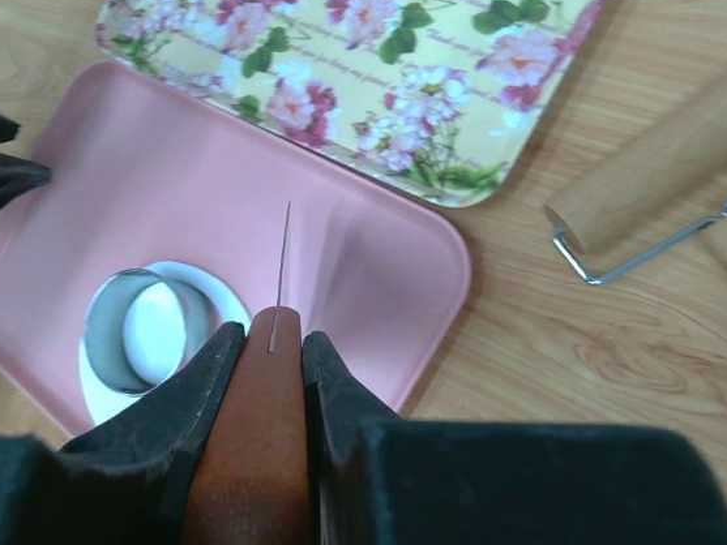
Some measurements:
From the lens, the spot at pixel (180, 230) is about 0.338 m away.
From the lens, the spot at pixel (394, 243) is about 0.300 m away.
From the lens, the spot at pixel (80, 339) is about 0.336 m away.
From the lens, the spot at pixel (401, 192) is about 0.303 m away.
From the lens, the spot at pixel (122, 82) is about 0.368 m away.
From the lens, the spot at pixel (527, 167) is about 0.291 m away.
